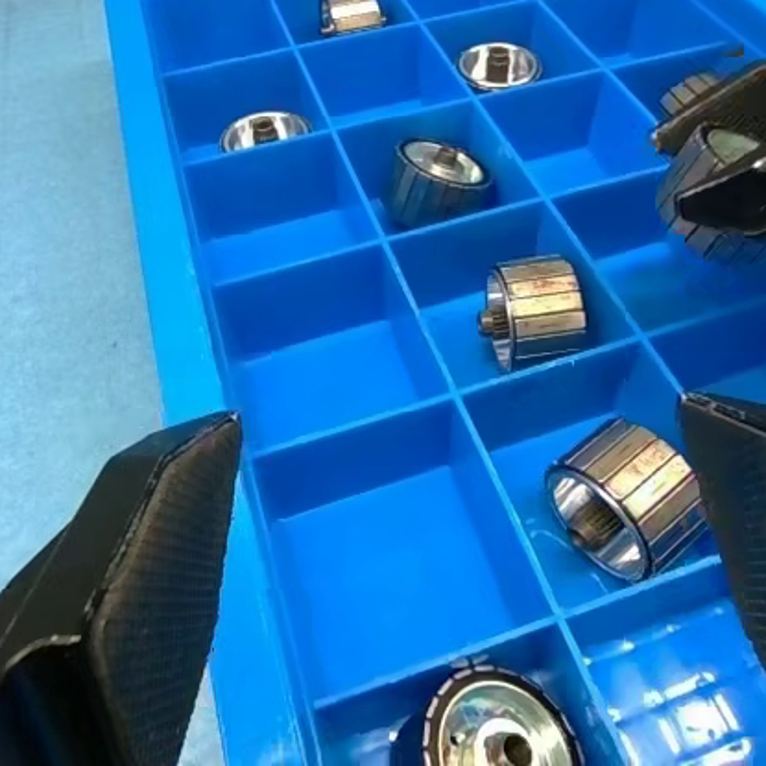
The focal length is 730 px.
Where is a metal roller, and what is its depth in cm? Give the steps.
Position in the image: (624, 493)
Opposite edges: (581, 441), (675, 558)
Apparent size = √((675 - 581)² + (558 - 441)²) = 150 px
Real size ≈ 3.4 cm
Depth = focal length × real size / apparent size = 730 × 3.4 / 150 = 16.5 cm
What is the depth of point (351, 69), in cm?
29.0
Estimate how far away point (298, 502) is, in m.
0.191
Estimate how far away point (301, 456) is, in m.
0.178
